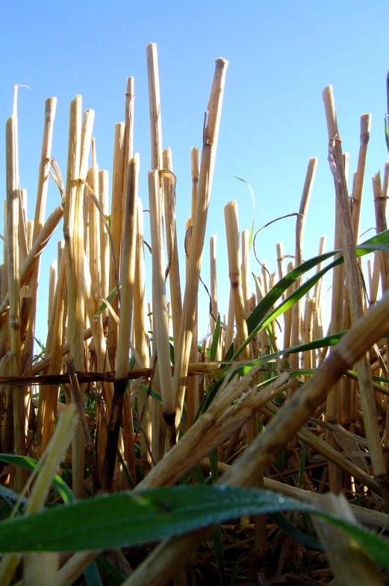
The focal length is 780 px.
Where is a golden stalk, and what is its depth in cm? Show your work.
Pixel: (15, 289)
Opposite edges: (12, 116), (21, 489)
Span in pixels = sqrt((21 - 12)^2 + (489 - 116)^2) = 373 px
Actual span ≈ 18.0 cm
Distance from the camera = focal length * actual span / span in pixels = 780 * 18.0 / 373 = 37.6 cm
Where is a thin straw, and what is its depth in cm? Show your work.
Pixel: (197, 237)
Opposite edges: (176, 425), (221, 61)
Span in pixels = sqrt((221 - 176)^2 + (425 - 61)^2) = 367 px
Actual span ≈ 15.6 cm
Distance from the camera = focal length * actual span / span in pixels = 780 * 15.6 / 367 = 33.2 cm
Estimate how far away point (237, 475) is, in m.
0.212
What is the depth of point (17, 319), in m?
0.376
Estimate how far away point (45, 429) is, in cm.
38.0
